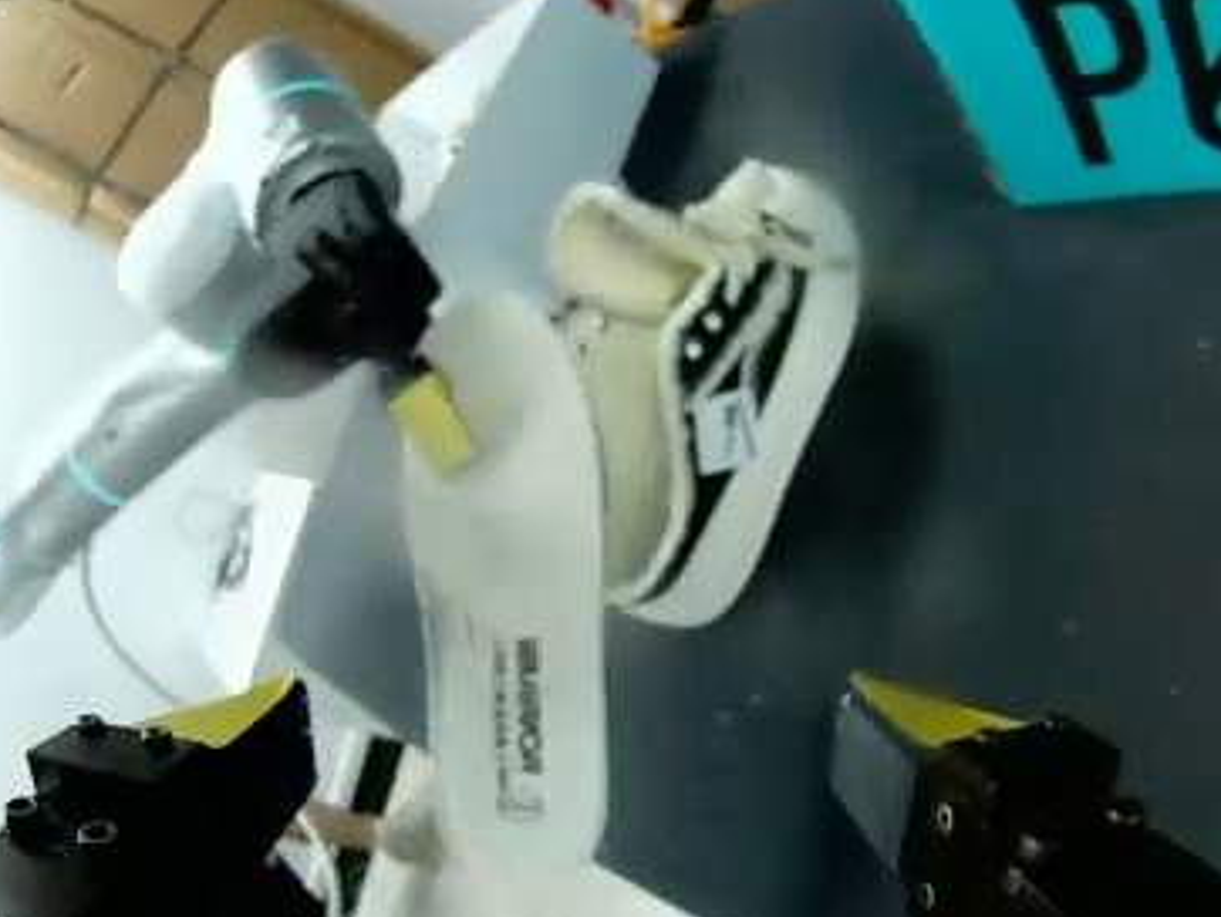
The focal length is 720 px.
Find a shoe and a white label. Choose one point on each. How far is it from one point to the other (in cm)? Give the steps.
Shoe: at (706, 318), depth ≈ 30.4 cm
White label: at (723, 419), depth ≈ 31.8 cm
Offset across the image ≈ 4.5 cm
Depth offset = 31.8 - 30.4 = 1.4 cm
Straight-line distance = √(offset across the image² + depth offset²) = √(4.5² + 1.4²) = 4.7 cm
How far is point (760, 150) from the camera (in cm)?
46.7
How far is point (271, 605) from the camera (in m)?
1.211
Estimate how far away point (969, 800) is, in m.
0.063
